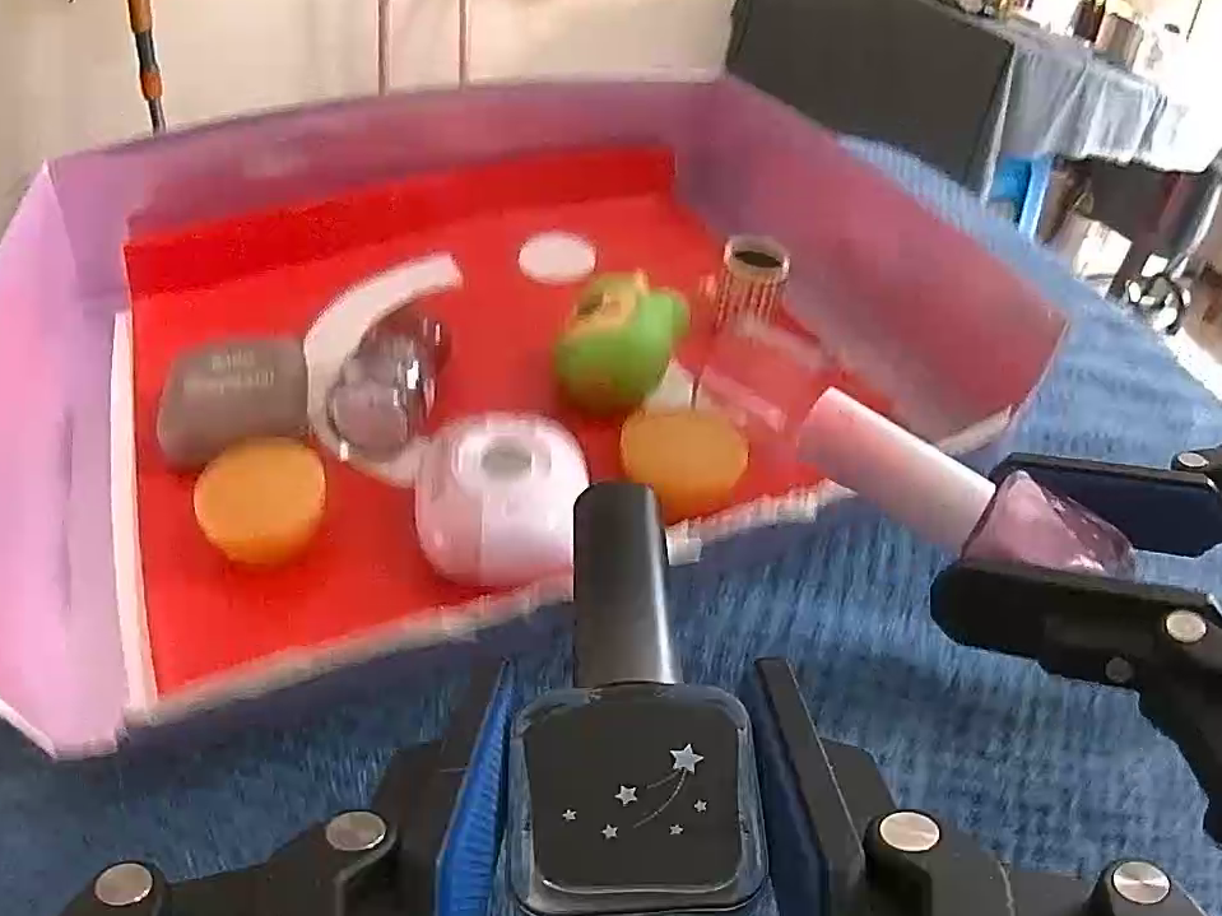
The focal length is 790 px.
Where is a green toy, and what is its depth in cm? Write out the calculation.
Position in the image: (616, 348)
Endpoints: (582, 408), (649, 286)
Size in the image = √((649 - 582)² + (408 - 286)²) = 139 px
Real size ≈ 4.6 cm
Distance = focal length × real size / size in the image = 790 × 4.6 / 139 = 26.1 cm
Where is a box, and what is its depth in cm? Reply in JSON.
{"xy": [7, 579], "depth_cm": 14.6}
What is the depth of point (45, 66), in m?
0.885
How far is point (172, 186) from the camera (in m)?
0.260
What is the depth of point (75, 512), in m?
0.198
